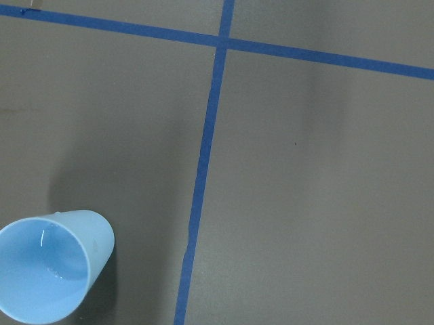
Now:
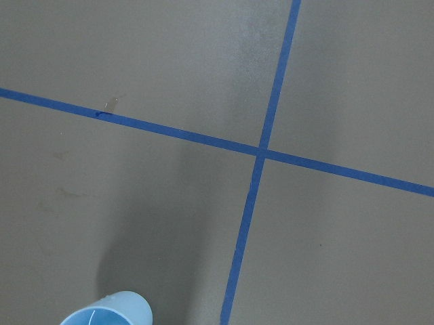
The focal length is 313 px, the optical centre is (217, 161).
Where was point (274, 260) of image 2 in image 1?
[244, 164]
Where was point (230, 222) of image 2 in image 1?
[191, 126]
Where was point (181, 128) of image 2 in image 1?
[124, 21]
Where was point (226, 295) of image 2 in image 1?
[193, 206]
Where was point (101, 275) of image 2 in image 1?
[53, 197]
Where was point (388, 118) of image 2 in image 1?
out of view
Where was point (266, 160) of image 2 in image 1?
[228, 50]
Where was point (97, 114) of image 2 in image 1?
[22, 12]
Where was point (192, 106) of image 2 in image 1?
out of view
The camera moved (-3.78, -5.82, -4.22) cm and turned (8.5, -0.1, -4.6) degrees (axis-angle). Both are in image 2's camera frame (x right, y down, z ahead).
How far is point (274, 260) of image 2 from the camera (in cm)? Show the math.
Match in image 1: (244, 164)
Lens distortion: small
With the camera's turn undone = (244, 164) rotated by (-8.5, 0.1, 4.6) degrees = (243, 213)
Parallax in y = 213 - 260 = -47 px
Pixels from centre = 213 - 161 = 52 px
Depth = (focal length * move down - pixels from centre * move ahead) / parallax = (313 * (-5.82) - 52 * (-4.22)) / (-47) = (-1821.66 - (-219.44)) / (-47) = -1602.22 / (-47) = 34.1 cm
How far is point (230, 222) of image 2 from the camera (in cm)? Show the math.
Match in image 1: (191, 126)
Lens distortion: small
With the camera's turn undone = (191, 126) rotated by (-8.5, 0.1, 4.6) degrees = (193, 171)
Parallax in y = 171 - 222 = -51 px
Pixels from centre = 171 - 161 = 10 px
Depth = (focal length * move down - pixels from centre * move ahead) / parallax = (313 * (-5.82) - 10 * (-4.22)) / (-51) = (-1821.66 - (-42.2)) / (-51) = -1779.46 / (-51) = 34.9 cm
